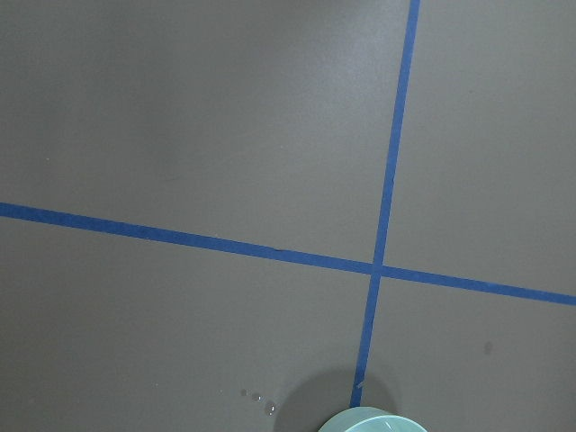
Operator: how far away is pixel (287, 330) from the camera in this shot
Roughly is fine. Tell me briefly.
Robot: About 36 cm from the camera.
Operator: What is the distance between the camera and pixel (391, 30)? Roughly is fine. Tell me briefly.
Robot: About 38 cm from the camera.
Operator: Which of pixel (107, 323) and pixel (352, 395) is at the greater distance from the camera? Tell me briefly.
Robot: Probably pixel (352, 395).
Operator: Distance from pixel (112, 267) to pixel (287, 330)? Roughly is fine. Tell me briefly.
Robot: Estimated: 15 cm.
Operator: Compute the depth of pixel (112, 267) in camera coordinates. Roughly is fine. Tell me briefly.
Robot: Roughly 32 cm from the viewpoint.
